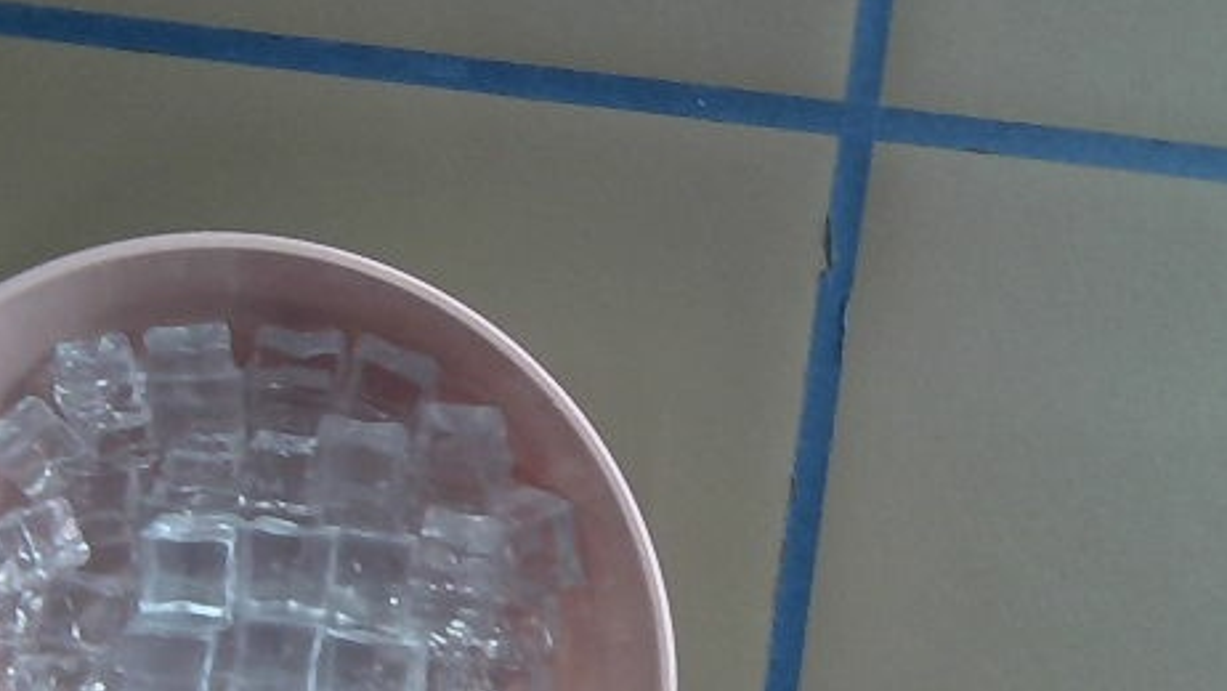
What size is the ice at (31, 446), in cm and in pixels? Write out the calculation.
Actual size ≈ 2.2 cm
Opposite edges: (3, 418), (65, 480)
Size in the image = √((65 - 3)² + (480 - 418)²) = 88 px
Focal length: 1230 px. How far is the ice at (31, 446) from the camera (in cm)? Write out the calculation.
Depth = focal length · actual size / size in the image = 1230 · 2.2 / 88 = 30.8 cm
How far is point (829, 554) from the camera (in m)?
0.363
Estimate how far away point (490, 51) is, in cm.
36.2
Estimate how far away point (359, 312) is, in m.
0.300
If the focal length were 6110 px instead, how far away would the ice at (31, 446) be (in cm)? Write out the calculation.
Depth = focal length · actual size / size in the image = 6110 · 2.2 / 88 = 152.8 cm
